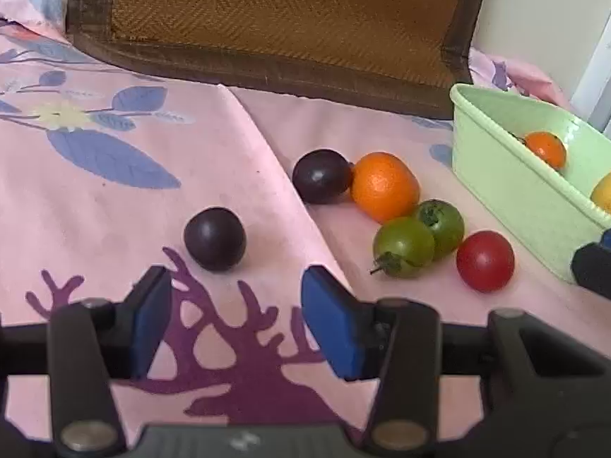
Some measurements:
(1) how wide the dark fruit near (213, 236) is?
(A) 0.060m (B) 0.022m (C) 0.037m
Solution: B
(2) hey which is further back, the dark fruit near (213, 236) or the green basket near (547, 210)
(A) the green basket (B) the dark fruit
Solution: A
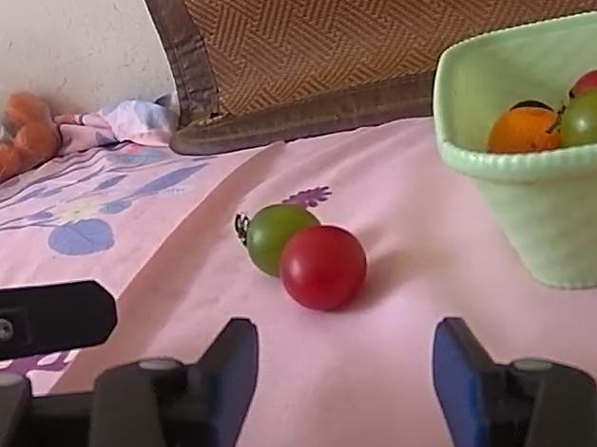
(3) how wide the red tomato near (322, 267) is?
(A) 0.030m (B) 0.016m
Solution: A
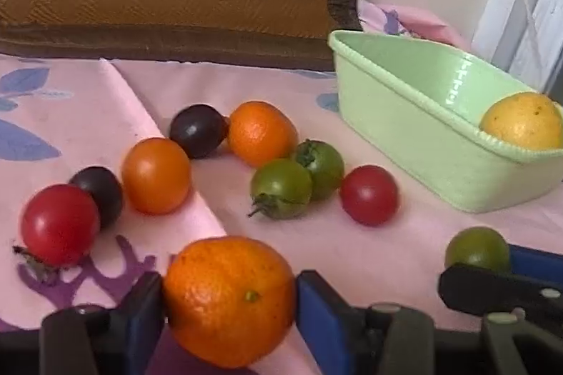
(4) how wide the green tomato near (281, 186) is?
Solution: 0.028m
